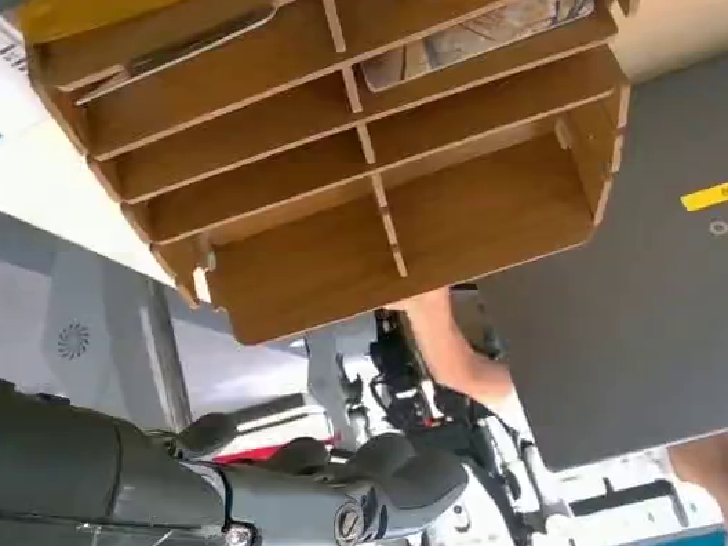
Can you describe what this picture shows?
A dark robotic hand is in the foreground near a brown wooden organizer with several compartments, with a person's arm, a large grey panel and some cluttered equipment behind it.
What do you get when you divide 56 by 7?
Dividing 56 by 7 gives 8.
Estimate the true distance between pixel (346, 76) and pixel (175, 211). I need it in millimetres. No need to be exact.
99 mm.
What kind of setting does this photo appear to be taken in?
An indoor workspace
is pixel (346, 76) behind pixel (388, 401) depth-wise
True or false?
False.
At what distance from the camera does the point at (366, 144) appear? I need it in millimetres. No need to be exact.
247 mm.
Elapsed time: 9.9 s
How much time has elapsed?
The elapsed time is 9.9 s.
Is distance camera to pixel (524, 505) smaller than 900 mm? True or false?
False.
